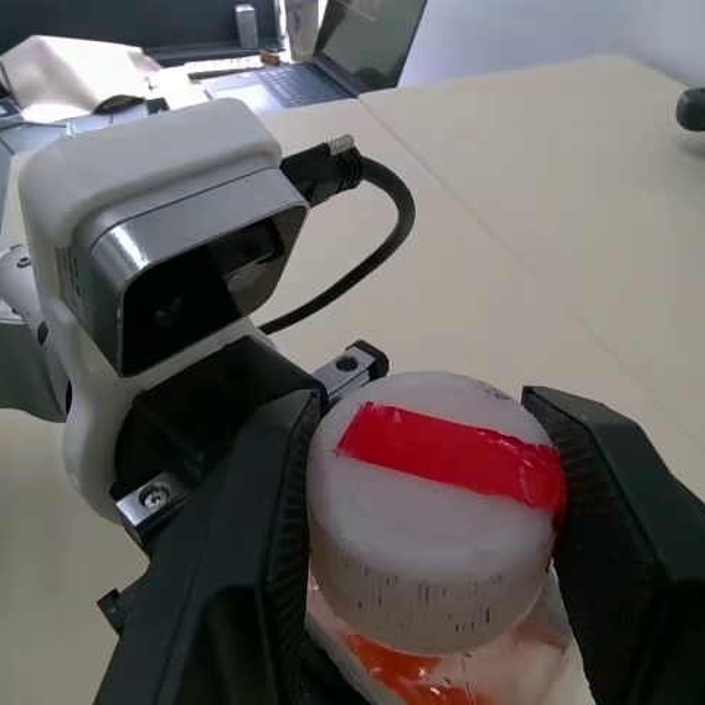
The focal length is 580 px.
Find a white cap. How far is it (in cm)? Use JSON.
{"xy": [428, 544], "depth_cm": 7.4}
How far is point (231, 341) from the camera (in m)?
0.16
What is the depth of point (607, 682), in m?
0.07
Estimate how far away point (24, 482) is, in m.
0.31
